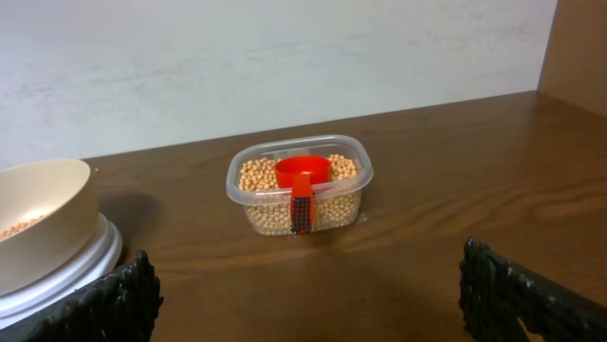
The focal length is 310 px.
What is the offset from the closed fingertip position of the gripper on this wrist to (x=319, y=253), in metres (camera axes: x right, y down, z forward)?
(0.020, 0.054, 0.232)

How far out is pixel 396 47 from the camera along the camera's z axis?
58.0 cm

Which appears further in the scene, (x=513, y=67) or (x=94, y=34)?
(x=513, y=67)

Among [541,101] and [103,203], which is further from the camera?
[541,101]

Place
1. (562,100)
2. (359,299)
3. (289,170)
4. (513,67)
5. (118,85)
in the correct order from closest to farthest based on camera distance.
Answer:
(359,299) → (289,170) → (118,85) → (562,100) → (513,67)

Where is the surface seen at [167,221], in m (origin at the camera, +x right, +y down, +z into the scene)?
(-0.175, 0.069, 0.403)

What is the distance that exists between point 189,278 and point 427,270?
0.779 feet

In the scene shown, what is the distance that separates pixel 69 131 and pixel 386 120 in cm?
60.0

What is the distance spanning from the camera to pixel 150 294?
0.096 meters

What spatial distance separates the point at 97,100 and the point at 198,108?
0.176 m

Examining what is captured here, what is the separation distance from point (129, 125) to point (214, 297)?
16.81 inches

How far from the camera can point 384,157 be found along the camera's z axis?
0.481 metres

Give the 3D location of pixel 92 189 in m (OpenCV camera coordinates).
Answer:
(-0.220, 0.021, 0.323)

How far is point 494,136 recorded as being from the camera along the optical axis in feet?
1.630

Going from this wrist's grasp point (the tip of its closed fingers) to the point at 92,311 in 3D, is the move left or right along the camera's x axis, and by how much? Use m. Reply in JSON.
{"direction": "left", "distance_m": 0.049}

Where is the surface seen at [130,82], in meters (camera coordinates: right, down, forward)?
(-0.301, -0.154, 0.540)

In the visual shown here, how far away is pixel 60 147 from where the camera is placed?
0.584 metres

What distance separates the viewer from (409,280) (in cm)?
28.3

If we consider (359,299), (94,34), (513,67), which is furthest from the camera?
(513,67)

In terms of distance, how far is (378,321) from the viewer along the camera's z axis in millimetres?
254

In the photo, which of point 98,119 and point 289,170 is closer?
point 289,170

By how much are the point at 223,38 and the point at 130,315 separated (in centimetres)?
52.3

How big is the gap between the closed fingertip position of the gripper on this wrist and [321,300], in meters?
0.201

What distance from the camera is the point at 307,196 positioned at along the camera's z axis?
0.279 m

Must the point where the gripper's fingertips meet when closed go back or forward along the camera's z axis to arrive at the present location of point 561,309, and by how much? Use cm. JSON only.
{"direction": "back", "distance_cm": 3.5}

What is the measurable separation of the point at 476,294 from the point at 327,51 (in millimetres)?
544

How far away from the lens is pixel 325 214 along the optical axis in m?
0.332
